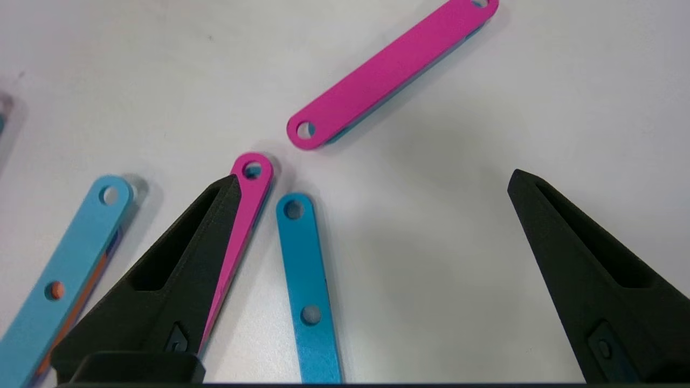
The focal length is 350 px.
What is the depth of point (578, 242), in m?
0.088
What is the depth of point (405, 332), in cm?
16.7
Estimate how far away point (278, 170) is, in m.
0.180
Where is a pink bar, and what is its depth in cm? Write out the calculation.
Location: (379, 77)
Endpoints: (380, 51), (404, 84)
Size in pixels = √((404 - 380)² + (84 - 51)²) = 41 px
True size ≈ 2.1 cm
Depth = focal length · true size / size in pixels = 350 · 2.1 / 41 = 17.9 cm
